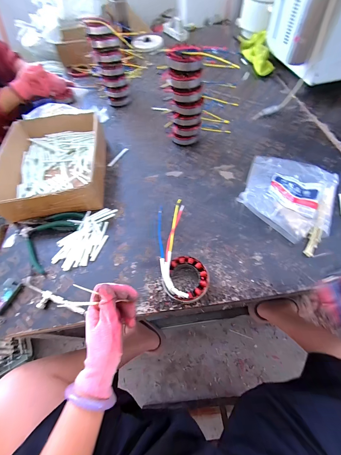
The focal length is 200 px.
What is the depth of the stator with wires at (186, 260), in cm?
43.5
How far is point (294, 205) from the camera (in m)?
0.447
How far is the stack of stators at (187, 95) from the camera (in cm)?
55.8
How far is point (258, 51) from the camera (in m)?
0.841
